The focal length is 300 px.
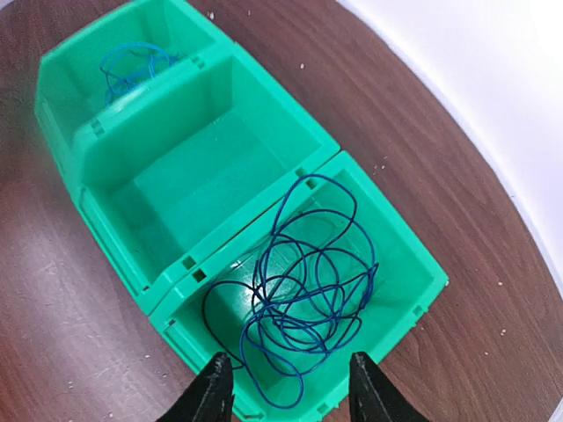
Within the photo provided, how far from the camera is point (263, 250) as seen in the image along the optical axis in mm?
247

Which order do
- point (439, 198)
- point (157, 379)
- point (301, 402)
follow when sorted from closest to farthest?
point (301, 402)
point (157, 379)
point (439, 198)

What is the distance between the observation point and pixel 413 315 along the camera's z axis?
177mm

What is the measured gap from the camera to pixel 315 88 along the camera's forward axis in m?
0.30

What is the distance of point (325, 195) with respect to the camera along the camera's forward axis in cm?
22.3

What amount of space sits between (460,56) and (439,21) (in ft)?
0.17

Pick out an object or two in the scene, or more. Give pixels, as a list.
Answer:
- dark blue cable [308,299]

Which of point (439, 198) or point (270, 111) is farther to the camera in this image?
point (439, 198)

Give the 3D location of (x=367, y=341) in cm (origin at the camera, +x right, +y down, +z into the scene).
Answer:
(5.5, 8.9, 18.3)

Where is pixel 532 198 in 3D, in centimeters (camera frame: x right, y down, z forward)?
(33.1, -1.5, 30.5)

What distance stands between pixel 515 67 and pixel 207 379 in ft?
1.26

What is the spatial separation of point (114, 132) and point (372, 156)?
0.772ft

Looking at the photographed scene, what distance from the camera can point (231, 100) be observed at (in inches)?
10.34

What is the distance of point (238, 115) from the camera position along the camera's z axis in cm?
27.5

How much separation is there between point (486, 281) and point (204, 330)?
297 mm

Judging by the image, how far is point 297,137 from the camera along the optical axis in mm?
215

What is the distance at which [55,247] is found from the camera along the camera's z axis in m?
0.22

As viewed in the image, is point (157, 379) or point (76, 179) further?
point (157, 379)
